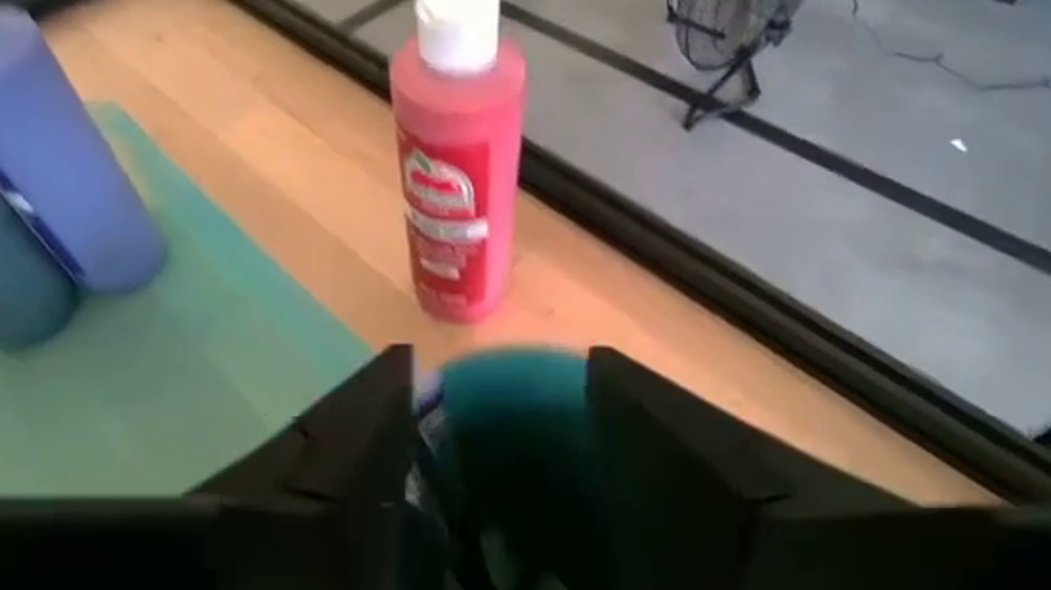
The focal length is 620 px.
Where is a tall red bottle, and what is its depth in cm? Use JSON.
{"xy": [459, 155], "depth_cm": 22.4}
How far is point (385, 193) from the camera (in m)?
0.370
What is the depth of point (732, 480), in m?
0.063
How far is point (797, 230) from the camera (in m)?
1.446
